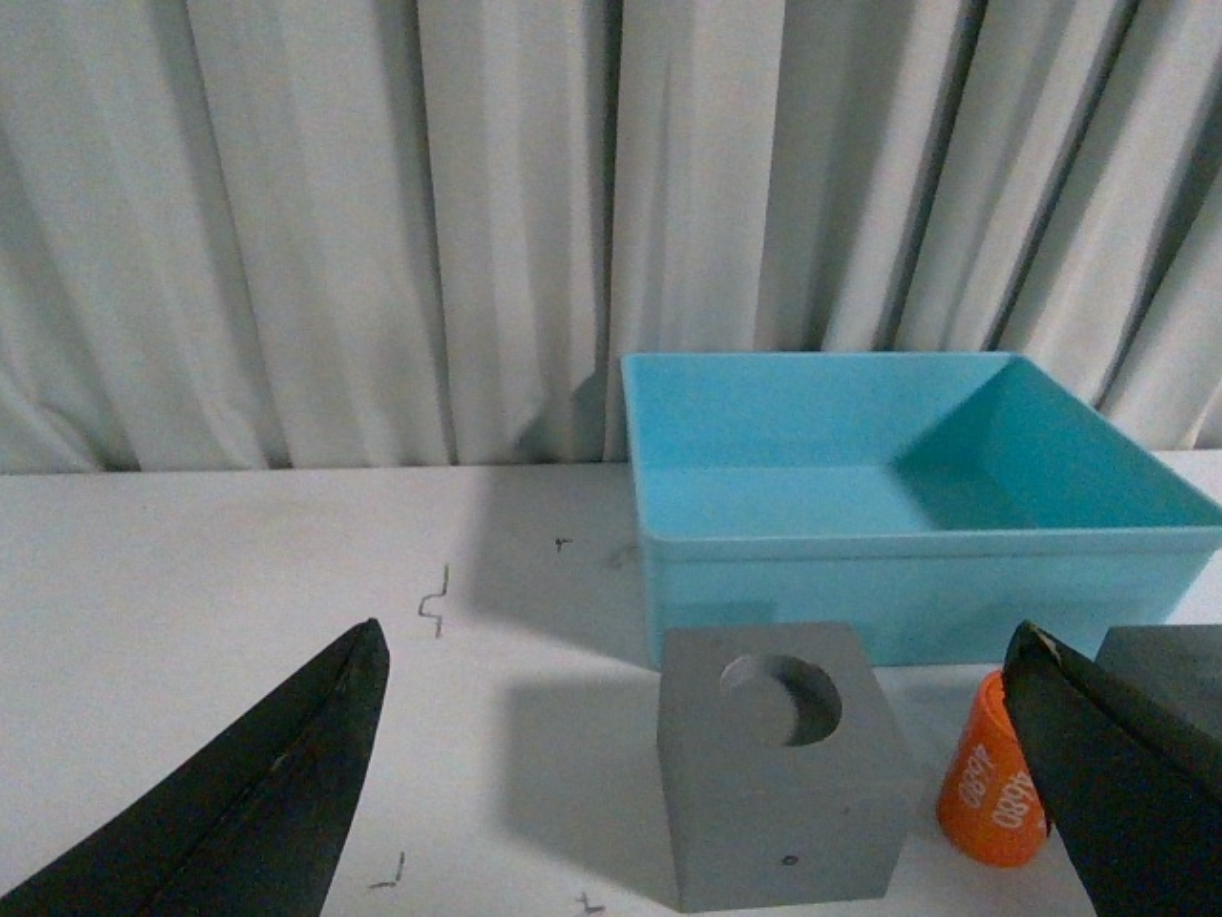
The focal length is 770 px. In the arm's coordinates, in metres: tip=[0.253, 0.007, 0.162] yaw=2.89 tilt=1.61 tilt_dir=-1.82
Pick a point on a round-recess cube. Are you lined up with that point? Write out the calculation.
Round-recess cube: at (783, 784)
Where the gripper would land if lowered vertically: below the image
Error right in the image ≈ 0.060 m
Error up in the image ≈ 0.113 m
Image right, in the arm's axes = (cos(yaw), sin(yaw)) = (cos(2.89), sin(2.89)) = (-0.969, 0.249)
Image up, in the arm's axes = (-sin(yaw), cos(yaw)) = (-0.249, -0.969)
Move = error right * image right + error up * image up = 0.060 * (-0.969, 0.249) + 0.113 * (-0.249, -0.969) = (-0.086, -0.095) m
New position = tip + move = (0.253, 0.007) + (-0.086, -0.095) = (0.167, -0.088) m
Length of the move = sqrt((-0.086)^2 + (-0.095)^2) = 0.128 m
Lined up (within 0.02 m)? 0.128 >= 0.02, so no
